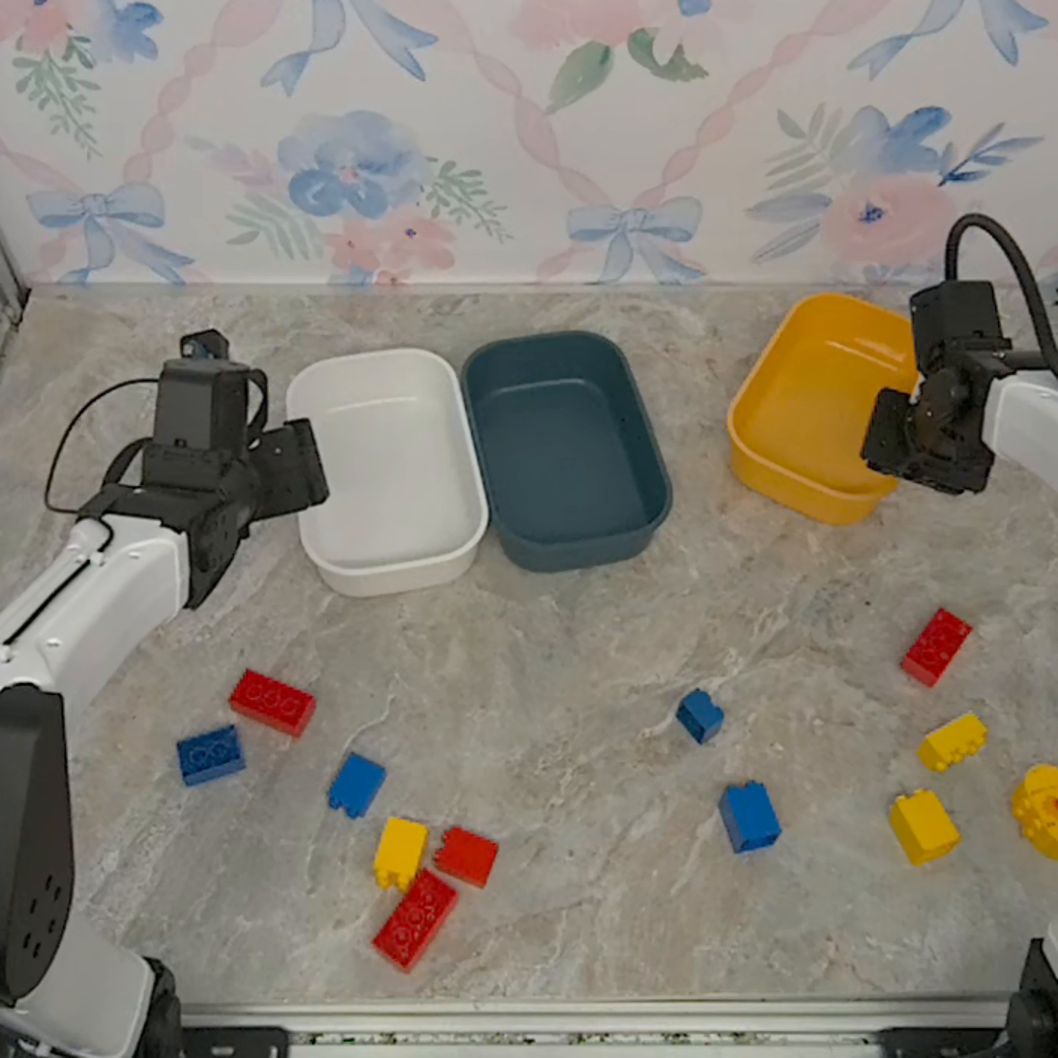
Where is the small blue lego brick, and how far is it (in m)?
(701, 718), 0.896 m
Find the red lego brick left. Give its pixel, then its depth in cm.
(270, 700), 91.1 cm
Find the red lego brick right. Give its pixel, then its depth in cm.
(934, 652), 94.3 cm
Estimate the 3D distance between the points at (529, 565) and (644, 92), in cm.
46.4
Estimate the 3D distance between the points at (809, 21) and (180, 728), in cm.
83.0
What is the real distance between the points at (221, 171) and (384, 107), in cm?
18.6
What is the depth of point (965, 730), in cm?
89.5
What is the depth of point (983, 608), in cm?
98.6
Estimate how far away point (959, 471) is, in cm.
93.1
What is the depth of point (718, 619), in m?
0.986
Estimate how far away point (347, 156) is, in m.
1.138
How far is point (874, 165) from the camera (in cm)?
114.5
